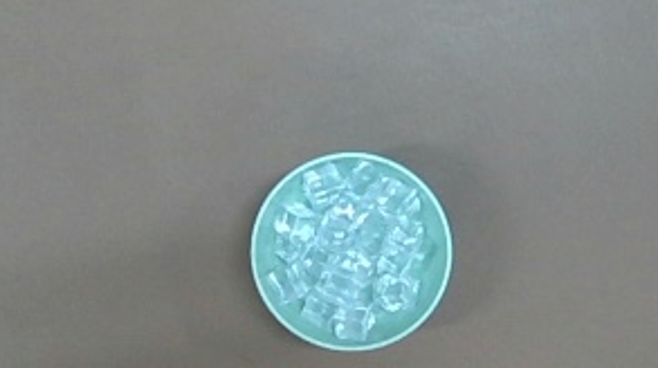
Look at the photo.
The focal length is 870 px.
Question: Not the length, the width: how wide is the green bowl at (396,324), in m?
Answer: 0.132

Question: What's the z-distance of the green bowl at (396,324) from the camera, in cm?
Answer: 58.6

